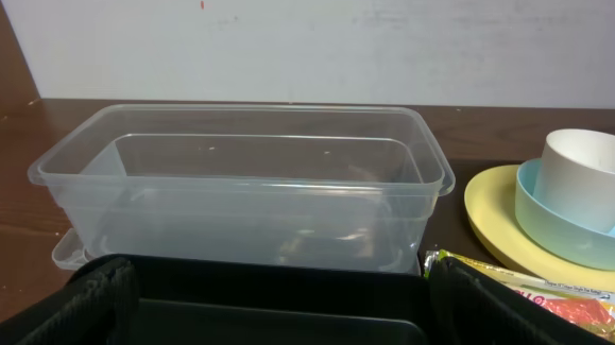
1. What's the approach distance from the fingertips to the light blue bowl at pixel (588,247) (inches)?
About 5.5 inches, forward only.
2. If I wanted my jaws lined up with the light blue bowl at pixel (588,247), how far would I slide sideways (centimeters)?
24.3 centimeters to the right, roughly.
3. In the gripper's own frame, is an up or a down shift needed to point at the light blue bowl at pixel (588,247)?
Go down.
